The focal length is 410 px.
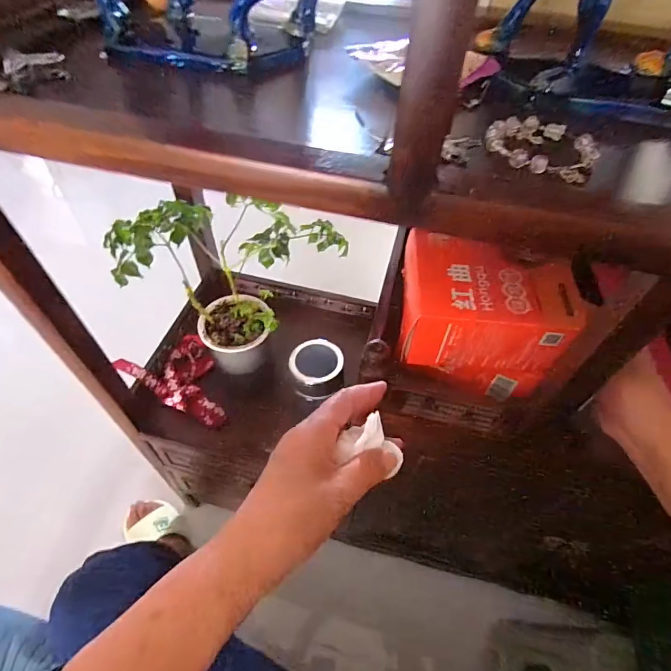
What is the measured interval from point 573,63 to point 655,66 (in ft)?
0.253

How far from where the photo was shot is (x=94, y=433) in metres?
1.365

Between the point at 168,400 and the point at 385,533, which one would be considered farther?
the point at 385,533

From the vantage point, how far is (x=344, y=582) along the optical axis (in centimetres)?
148.8

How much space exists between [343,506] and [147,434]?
0.558 metres

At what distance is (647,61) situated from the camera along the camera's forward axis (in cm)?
31.0

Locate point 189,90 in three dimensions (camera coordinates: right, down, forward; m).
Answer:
(-0.133, -0.223, 0.377)

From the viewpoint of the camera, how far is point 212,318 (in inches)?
24.83

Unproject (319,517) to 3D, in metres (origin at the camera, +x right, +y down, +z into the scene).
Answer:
(-0.008, 0.098, 0.223)

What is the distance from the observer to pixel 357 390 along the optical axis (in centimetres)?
28.5

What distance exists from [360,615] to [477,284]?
1477mm

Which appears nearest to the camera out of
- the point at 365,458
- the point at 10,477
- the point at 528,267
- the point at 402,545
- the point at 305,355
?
the point at 365,458

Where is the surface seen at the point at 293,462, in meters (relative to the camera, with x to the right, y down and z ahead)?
(-0.024, 0.073, 0.237)

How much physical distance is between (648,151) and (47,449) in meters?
1.572

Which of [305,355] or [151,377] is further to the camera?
[151,377]

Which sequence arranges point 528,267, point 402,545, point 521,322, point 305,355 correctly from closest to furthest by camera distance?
point 521,322
point 528,267
point 305,355
point 402,545

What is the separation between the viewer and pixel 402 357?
366 mm

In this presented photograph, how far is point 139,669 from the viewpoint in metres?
0.183

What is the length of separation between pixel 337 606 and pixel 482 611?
0.484 metres

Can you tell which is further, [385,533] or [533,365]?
[385,533]

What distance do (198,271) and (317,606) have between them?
1.272 meters

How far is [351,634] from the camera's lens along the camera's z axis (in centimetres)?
141.3

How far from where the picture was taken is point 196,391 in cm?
68.0
